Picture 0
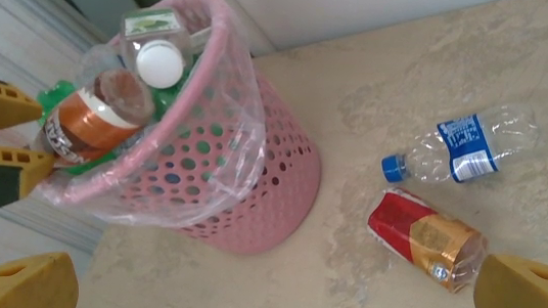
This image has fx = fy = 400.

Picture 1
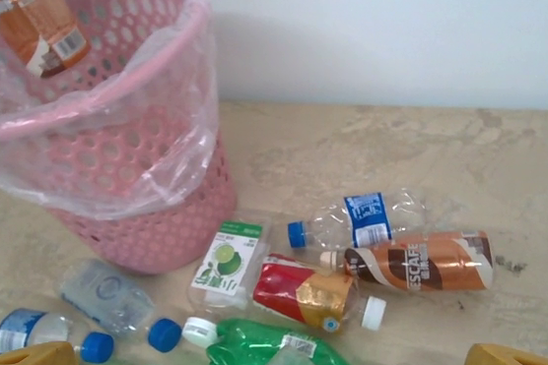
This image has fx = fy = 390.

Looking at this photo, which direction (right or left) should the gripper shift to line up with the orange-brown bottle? right
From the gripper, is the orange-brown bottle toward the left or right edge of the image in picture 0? left
